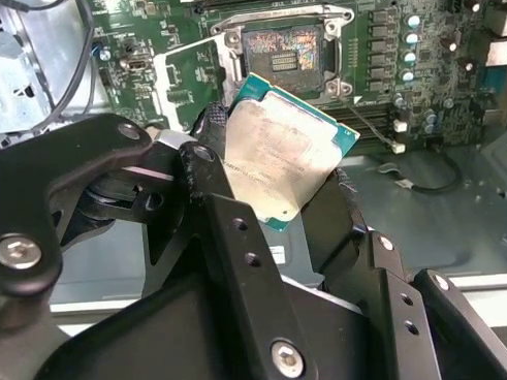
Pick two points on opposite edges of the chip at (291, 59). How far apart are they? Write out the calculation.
Physical size ≈ 5.7 cm
Edge pixels: (245, 61), (322, 59)
Apparent size = √((322 - 245)² + (61 - 59)²) = 77 px
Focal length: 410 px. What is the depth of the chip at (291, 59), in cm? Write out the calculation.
Depth = focal length · physical size / apparent size = 410 · 5.7 / 77 = 30.4 cm
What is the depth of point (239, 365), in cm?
6.1
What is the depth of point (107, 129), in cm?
9.9
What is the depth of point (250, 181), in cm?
15.0
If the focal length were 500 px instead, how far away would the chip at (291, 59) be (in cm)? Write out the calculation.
Depth = focal length · physical size / apparent size = 500 · 5.7 / 77 = 37.0 cm
